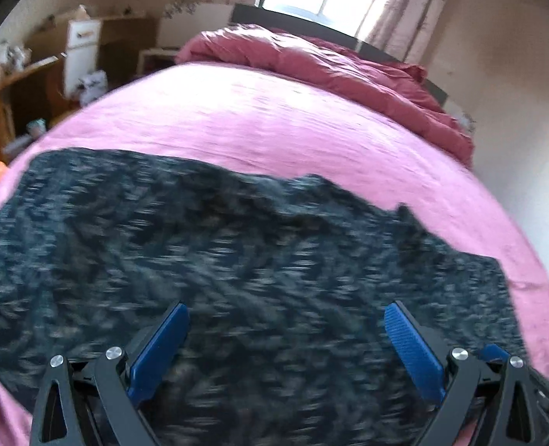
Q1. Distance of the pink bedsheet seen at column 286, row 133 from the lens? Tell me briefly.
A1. About 326 mm from the camera.

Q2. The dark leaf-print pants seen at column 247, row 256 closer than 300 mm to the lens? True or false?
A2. True.

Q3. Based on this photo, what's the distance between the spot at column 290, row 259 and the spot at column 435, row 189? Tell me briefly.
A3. Just about 395 mm.

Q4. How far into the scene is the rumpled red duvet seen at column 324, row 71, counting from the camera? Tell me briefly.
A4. Approximately 845 mm.

